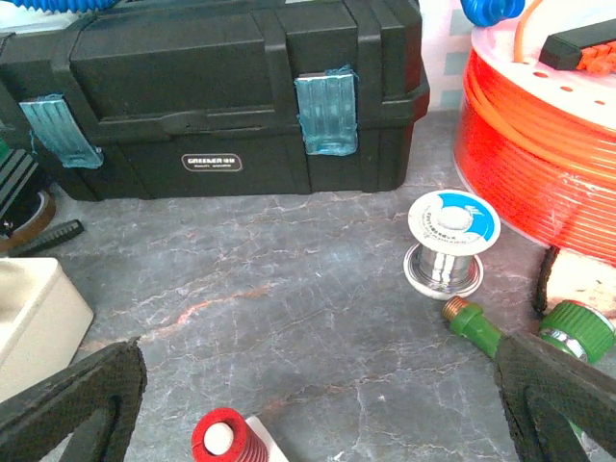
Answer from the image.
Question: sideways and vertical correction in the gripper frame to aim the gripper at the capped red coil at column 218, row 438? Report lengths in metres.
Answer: Left by 0.045 metres and down by 0.106 metres.

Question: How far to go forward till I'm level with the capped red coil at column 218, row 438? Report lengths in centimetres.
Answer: 4.8 centimetres.

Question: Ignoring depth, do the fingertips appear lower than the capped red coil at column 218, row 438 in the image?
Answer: No.

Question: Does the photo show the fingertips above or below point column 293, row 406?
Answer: Above.

